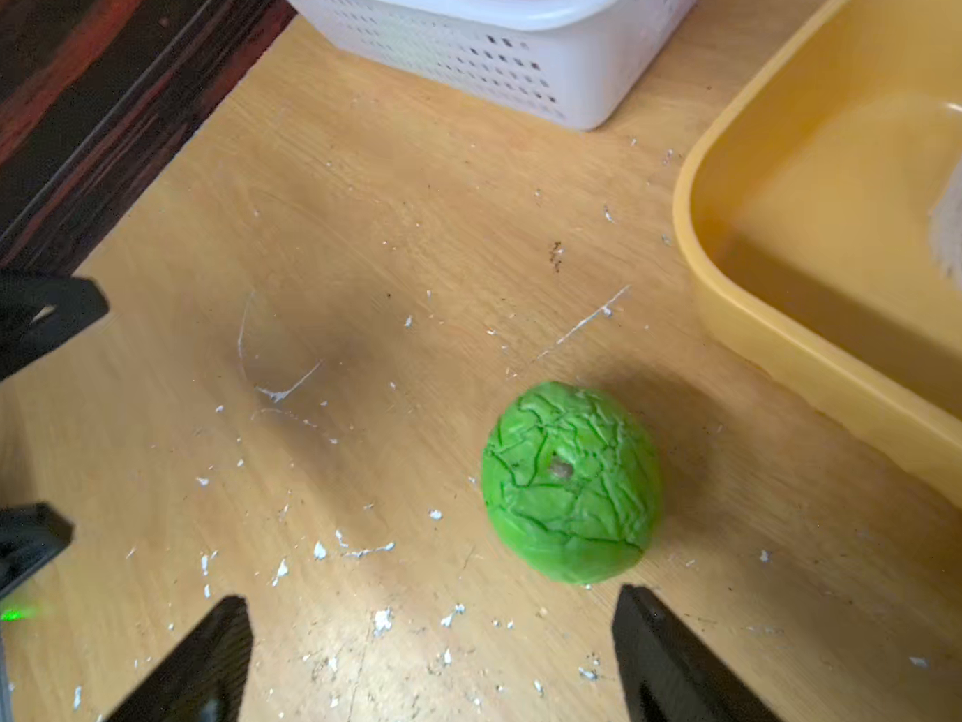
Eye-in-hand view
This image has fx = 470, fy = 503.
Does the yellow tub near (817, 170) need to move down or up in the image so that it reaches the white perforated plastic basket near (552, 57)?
Up

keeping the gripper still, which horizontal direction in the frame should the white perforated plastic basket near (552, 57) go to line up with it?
Left

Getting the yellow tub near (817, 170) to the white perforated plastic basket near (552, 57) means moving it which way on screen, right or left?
Left

